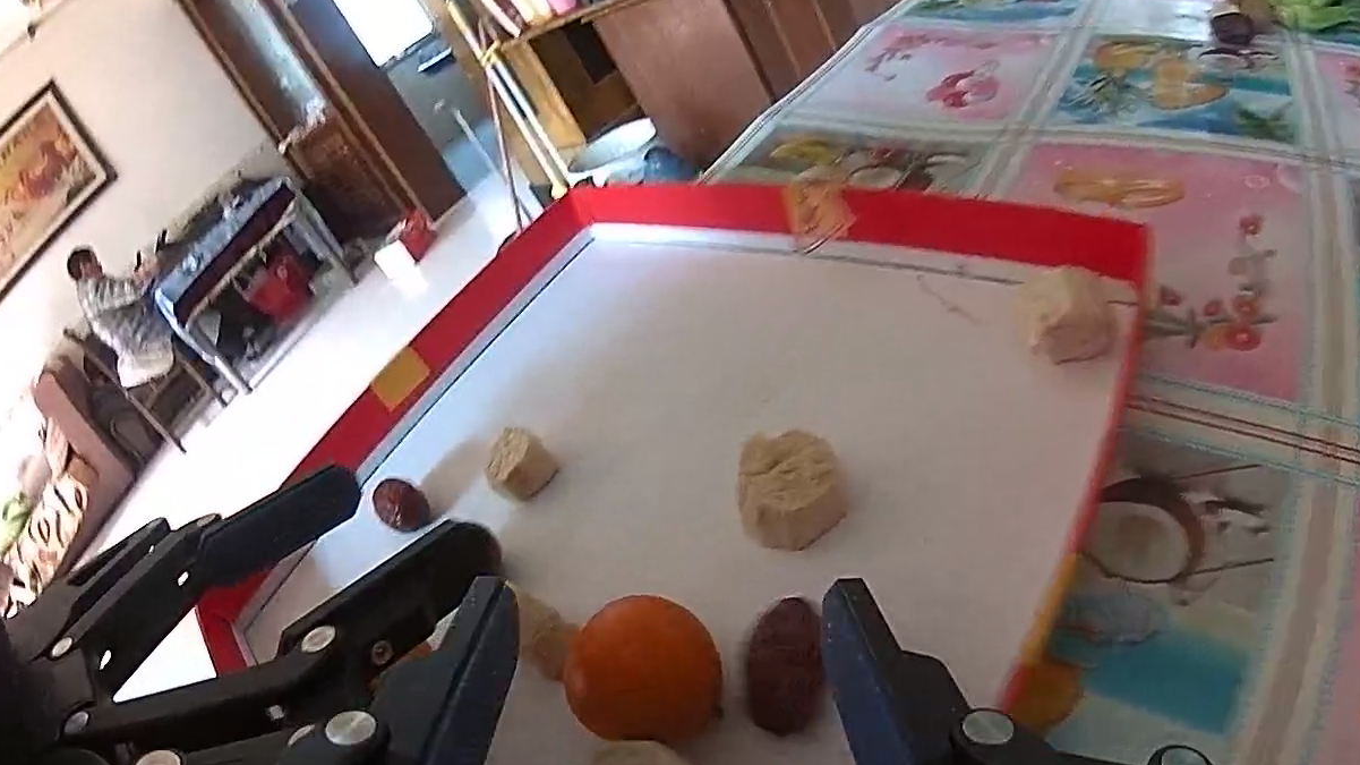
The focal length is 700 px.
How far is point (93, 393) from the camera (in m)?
3.02
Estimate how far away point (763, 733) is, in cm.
13.7
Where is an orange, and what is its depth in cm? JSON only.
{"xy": [642, 670], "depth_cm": 13.0}
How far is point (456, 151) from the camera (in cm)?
366.8
